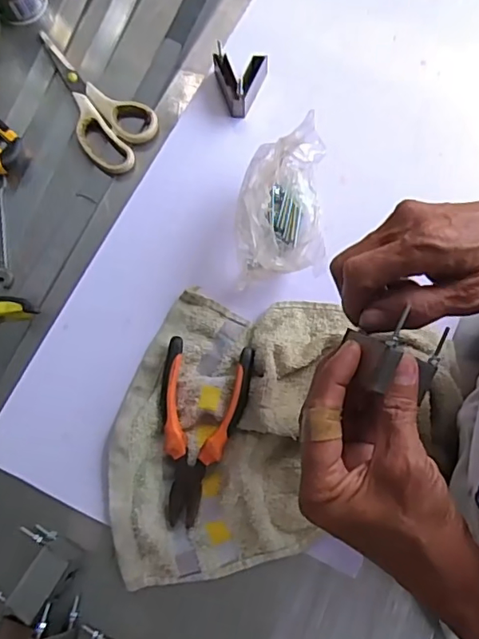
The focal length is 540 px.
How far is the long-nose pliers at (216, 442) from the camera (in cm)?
45.6
